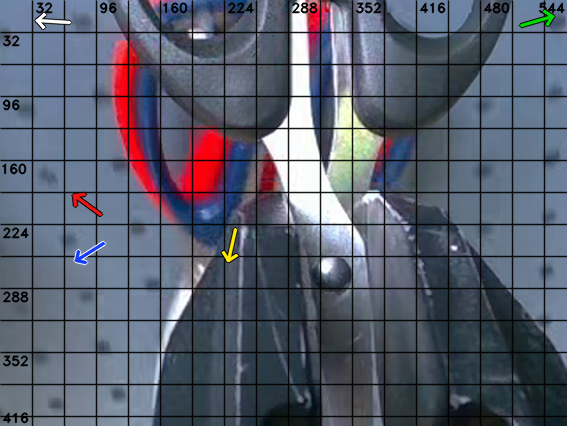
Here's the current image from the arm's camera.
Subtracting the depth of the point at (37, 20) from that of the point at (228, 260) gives -0.121 meters.
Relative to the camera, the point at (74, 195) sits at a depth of 0.235 meters.
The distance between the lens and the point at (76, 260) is 0.250 meters.
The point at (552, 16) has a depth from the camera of 0.214 meters.
